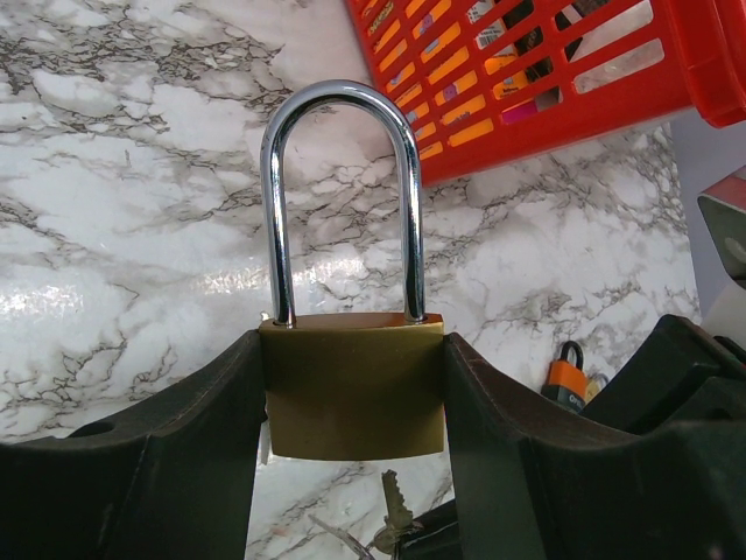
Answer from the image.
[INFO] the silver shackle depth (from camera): 12.4 cm
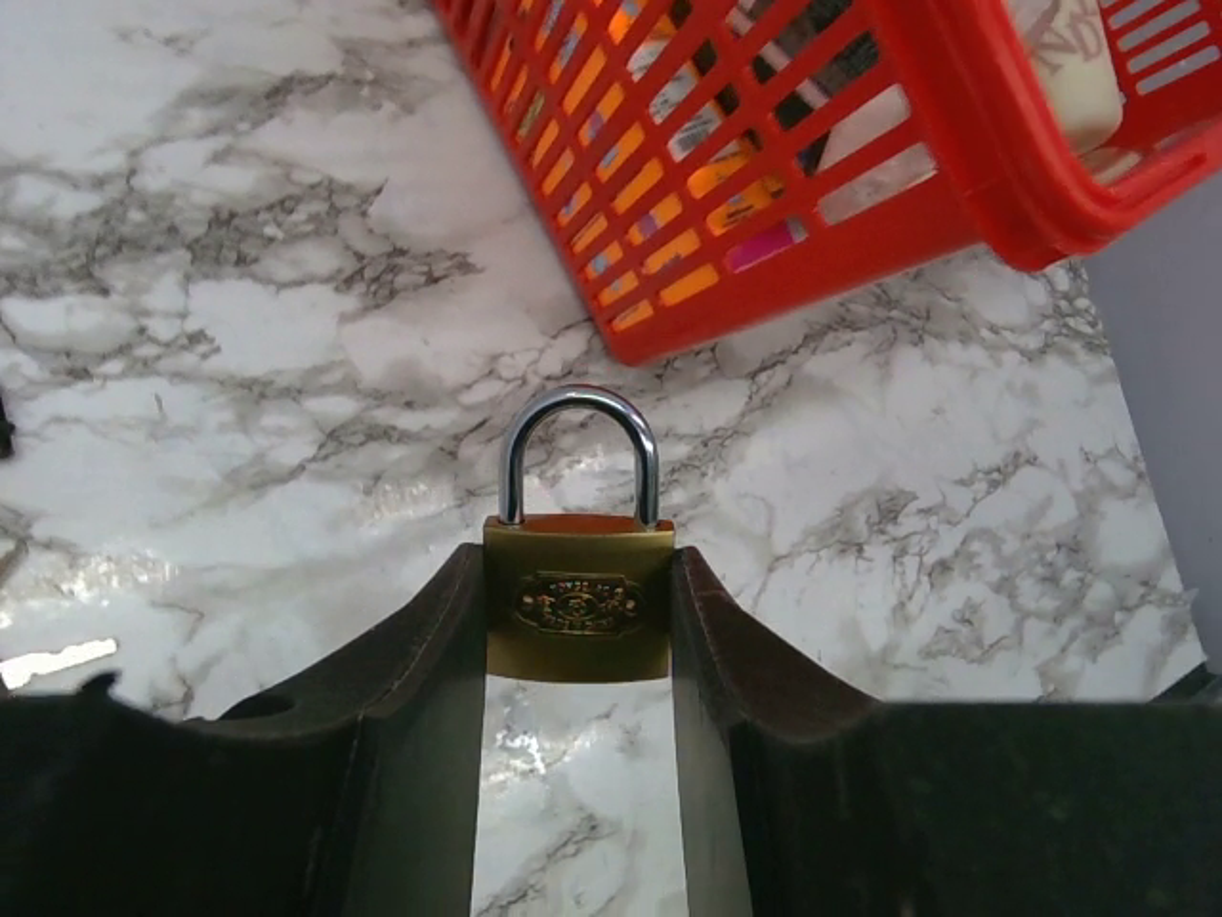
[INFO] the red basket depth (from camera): 27.8 cm
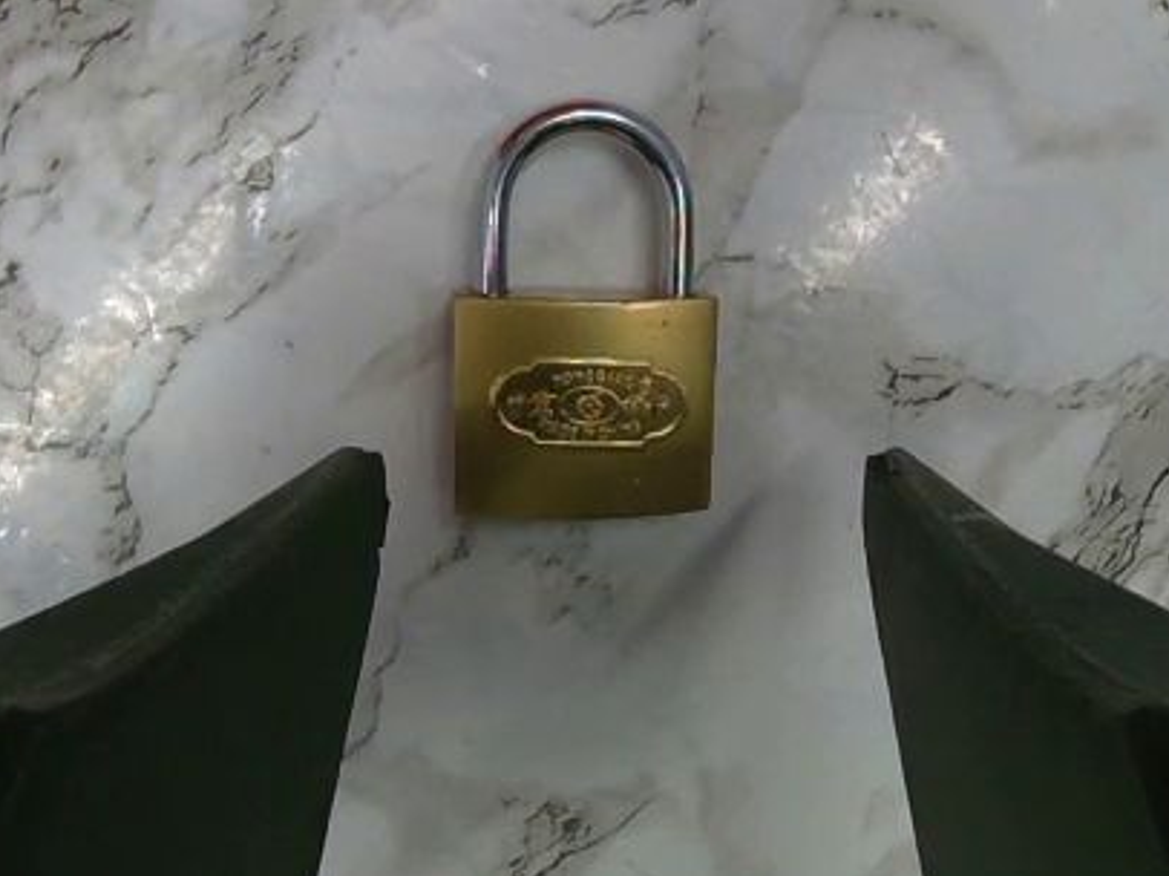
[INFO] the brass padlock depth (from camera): 15.6 cm
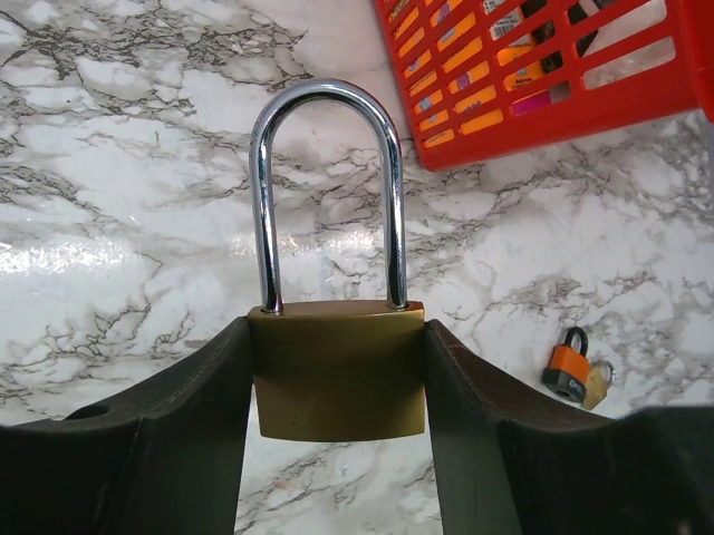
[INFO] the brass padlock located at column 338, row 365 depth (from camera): 13.9 cm
